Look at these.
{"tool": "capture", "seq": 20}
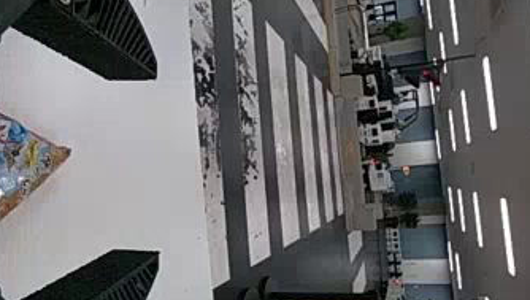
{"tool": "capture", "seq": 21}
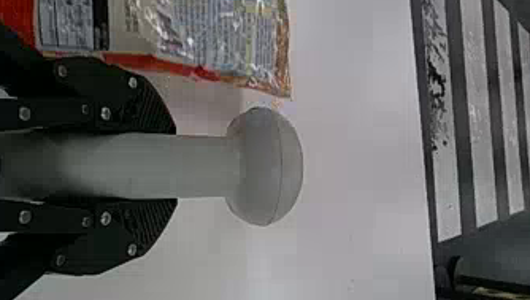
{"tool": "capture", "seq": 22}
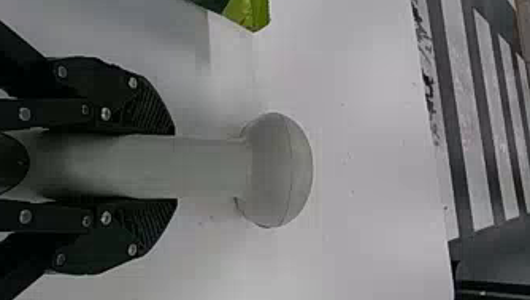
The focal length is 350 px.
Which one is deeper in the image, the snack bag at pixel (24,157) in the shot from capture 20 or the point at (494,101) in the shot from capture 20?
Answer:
point at (494,101) in the shot from capture 20
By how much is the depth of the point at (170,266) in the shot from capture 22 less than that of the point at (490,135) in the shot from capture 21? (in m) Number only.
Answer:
2.86
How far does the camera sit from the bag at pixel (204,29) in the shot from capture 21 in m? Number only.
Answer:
0.25
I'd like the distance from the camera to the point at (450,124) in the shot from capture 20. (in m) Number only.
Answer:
10.13
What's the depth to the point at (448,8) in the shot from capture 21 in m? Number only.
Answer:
2.65
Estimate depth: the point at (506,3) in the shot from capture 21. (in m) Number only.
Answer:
3.80
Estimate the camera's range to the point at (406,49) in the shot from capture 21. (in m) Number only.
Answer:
0.56
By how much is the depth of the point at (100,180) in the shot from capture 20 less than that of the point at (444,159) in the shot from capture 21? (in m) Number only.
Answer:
1.87
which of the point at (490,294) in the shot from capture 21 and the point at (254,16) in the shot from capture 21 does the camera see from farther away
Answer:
point at (490,294) in the shot from capture 21
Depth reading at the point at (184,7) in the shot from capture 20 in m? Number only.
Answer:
0.76
